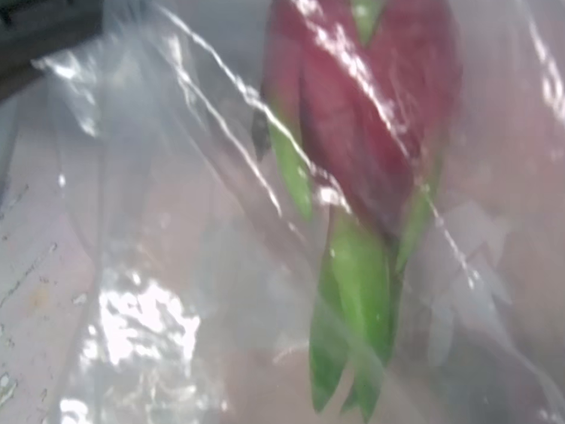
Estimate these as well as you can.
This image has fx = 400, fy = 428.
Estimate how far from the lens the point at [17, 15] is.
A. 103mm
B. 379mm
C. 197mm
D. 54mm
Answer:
A
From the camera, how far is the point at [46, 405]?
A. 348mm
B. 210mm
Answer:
B
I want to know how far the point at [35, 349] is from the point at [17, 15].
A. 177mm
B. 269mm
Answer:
A
